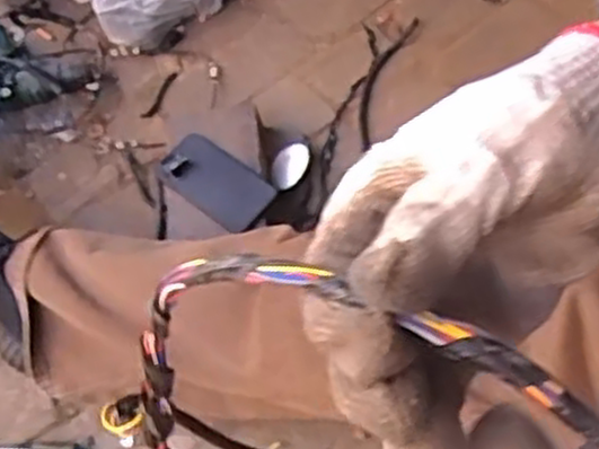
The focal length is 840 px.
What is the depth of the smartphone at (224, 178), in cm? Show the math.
Edge pixels: (172, 149), (262, 218)
Real size across the line of sight ≈ 13.6 cm
Size in the image = √((262 - 172)² + (218 - 149)²) = 113 px
Depth = focal length × real size / size in the image = 840 × 13.6 / 113 = 101.1 cm
